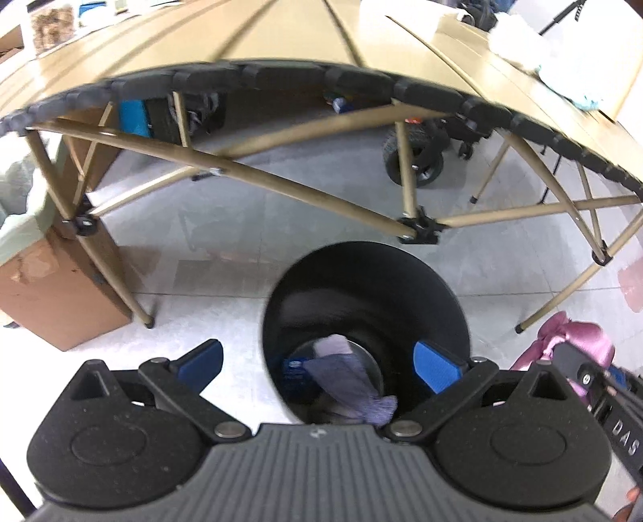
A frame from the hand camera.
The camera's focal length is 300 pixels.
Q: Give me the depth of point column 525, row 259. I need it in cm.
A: 73.6 cm.
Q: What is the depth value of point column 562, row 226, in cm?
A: 86.1 cm.
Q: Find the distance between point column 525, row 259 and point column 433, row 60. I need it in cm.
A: 82.0 cm.
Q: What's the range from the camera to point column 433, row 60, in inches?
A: 5.1 in.
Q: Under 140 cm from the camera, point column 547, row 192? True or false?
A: True.
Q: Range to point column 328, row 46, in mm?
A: 116 mm.
